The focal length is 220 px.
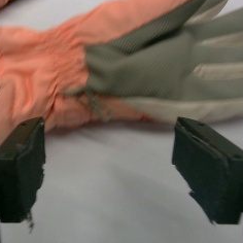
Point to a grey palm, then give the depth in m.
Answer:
(160, 64), 0.148 m

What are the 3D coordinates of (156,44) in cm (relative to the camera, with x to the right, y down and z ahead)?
(2.3, -5.2, 15.7)

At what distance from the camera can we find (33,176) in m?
0.08

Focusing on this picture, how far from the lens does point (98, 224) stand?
0.447 ft

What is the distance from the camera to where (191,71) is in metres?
0.16

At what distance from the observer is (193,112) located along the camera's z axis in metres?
0.15

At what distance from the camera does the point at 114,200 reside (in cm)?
14.4

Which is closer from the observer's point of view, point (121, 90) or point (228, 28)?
point (121, 90)

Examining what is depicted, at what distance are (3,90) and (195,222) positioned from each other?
13.6 cm

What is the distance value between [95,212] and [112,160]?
0.118 feet

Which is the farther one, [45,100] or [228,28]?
[228,28]

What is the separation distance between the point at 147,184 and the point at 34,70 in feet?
0.34

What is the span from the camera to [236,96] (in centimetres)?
15.7

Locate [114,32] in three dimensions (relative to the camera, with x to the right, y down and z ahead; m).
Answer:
(-0.005, -0.061, 0.154)

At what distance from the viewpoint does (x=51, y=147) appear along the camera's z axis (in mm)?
159

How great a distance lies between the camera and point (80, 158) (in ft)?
0.51

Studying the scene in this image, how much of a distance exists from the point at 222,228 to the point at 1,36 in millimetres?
179

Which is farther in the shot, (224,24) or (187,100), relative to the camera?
(224,24)
